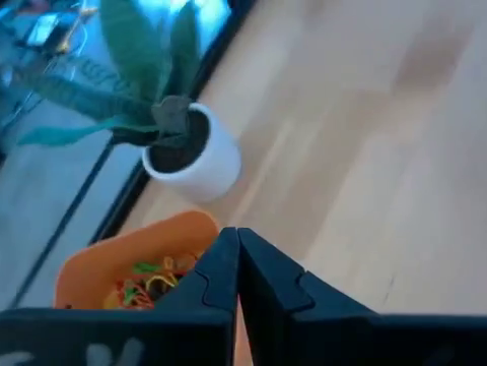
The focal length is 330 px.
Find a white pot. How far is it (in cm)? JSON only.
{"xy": [205, 179], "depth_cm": 36.3}
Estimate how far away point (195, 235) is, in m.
0.32
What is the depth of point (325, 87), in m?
0.39
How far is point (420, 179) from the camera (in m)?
0.30
